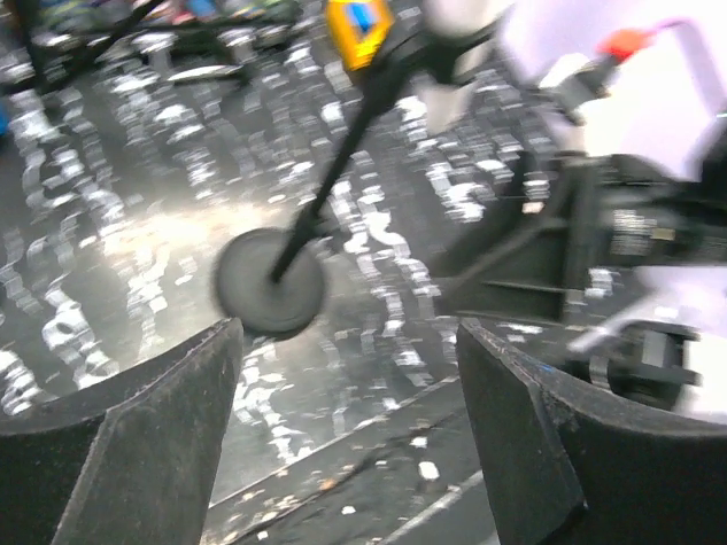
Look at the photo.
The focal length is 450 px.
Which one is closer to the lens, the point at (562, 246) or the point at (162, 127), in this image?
point at (562, 246)
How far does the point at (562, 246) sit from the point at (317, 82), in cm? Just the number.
43.2
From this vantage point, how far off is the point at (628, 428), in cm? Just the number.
6.4
